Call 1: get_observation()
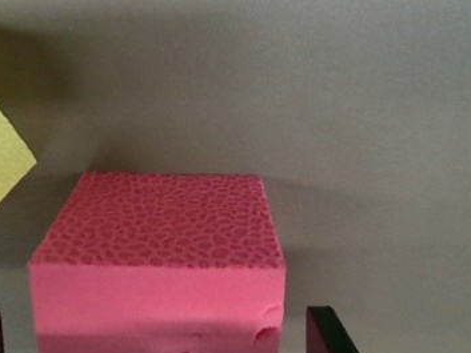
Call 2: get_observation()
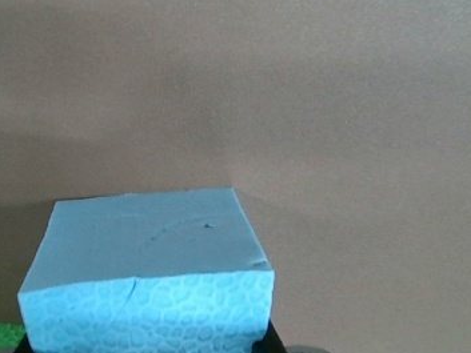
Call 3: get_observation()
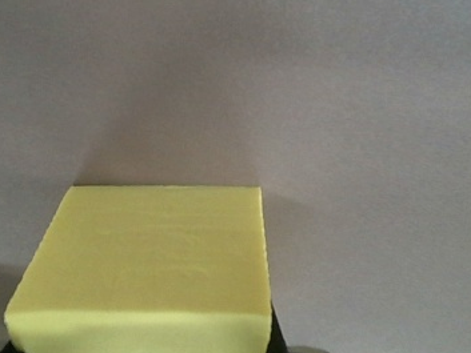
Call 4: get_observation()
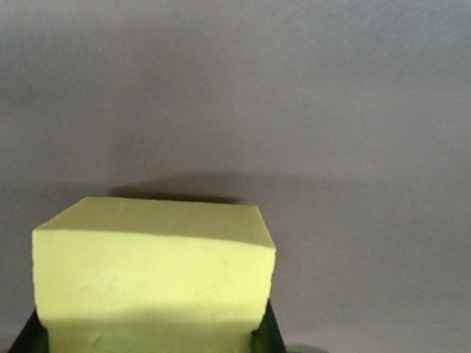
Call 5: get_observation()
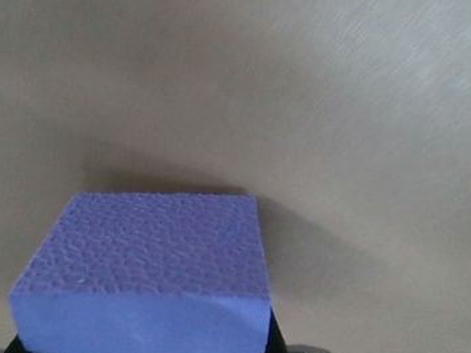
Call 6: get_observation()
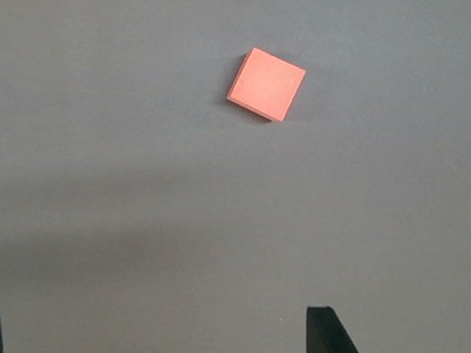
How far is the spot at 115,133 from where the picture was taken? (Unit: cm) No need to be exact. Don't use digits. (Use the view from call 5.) seventeen centimetres
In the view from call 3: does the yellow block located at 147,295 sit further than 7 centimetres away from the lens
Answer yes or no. yes
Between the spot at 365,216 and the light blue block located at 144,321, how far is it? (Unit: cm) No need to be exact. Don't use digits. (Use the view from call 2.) ten centimetres
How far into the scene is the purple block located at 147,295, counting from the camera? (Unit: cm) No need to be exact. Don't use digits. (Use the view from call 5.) eleven centimetres
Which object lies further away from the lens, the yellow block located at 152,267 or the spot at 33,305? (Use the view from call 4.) the spot at 33,305
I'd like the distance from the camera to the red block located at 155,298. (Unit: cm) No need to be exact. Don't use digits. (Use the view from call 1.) thirteen centimetres
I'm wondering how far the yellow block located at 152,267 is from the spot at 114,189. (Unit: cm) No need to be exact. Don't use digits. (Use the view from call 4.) eight centimetres
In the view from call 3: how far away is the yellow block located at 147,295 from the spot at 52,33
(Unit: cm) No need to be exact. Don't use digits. eight centimetres
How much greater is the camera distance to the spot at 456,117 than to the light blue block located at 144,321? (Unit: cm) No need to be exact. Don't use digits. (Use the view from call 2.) six centimetres
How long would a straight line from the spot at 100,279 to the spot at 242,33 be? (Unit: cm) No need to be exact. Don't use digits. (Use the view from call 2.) nine centimetres
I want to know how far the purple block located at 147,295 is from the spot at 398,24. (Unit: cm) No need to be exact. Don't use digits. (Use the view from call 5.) eleven centimetres
